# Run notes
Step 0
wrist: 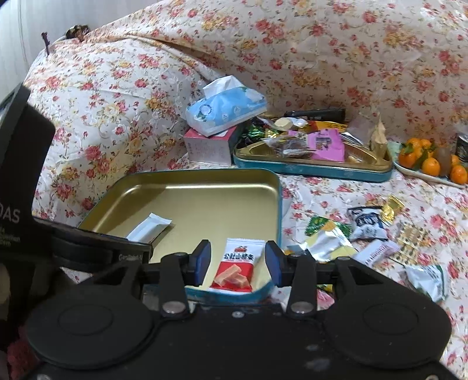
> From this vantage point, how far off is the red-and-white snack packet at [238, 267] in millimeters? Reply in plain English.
Close to 231 mm.
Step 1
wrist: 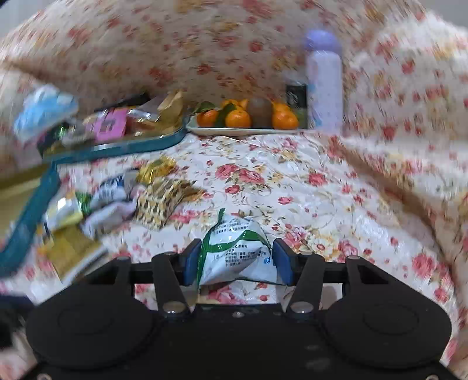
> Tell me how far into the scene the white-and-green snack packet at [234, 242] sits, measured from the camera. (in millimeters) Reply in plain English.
Estimated at 123 mm.
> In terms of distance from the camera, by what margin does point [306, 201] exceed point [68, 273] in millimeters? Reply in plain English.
It's 83 mm deeper.
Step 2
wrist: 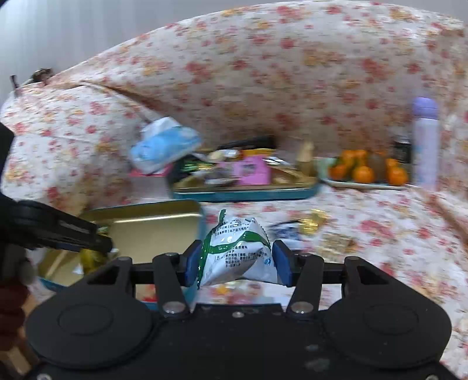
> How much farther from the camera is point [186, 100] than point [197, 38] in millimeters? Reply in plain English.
That's about 87 mm.
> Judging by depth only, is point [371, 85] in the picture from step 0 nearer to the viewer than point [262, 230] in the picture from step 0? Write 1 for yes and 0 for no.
0
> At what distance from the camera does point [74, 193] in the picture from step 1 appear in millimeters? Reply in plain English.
It's about 196 mm away.
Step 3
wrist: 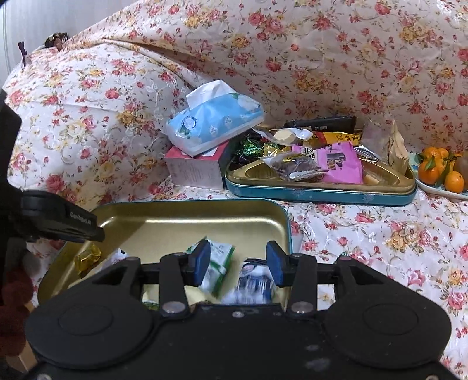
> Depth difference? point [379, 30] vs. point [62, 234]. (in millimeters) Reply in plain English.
The gap is 82 mm.
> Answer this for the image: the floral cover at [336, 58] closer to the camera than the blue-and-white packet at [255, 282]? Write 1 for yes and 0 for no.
0
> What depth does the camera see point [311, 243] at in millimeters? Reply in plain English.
Close to 238 mm.
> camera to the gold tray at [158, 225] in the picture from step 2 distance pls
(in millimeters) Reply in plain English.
Close to 376 mm.
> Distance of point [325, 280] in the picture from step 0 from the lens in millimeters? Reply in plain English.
85 mm or so.
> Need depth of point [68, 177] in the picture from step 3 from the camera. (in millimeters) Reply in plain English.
Roughly 229 mm from the viewpoint.
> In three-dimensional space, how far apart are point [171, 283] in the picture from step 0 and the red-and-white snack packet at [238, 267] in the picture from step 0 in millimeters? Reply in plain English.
About 172 mm, straight-line.
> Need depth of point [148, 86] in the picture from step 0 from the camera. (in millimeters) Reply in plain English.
372 mm.
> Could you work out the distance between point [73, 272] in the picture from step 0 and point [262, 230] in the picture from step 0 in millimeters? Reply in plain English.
Around 330 mm.
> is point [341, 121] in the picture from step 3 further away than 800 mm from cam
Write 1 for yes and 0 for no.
0
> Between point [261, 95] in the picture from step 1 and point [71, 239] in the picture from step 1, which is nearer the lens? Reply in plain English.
Point [71, 239] in the picture from step 1 is nearer the lens.
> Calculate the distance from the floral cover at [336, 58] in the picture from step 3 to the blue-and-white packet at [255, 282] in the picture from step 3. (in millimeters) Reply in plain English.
They're about 349 mm apart.
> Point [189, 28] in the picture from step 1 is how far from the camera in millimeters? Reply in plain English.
314 mm, roughly.
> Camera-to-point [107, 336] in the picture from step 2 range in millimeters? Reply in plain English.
Looks like 38 mm.
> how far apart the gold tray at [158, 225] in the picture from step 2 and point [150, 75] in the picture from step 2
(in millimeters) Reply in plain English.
Roughly 356 mm in a straight line.
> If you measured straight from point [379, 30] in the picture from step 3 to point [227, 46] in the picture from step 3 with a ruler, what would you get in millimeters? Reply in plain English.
Around 263 mm, point to point.
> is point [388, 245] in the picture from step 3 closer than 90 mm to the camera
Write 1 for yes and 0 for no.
0
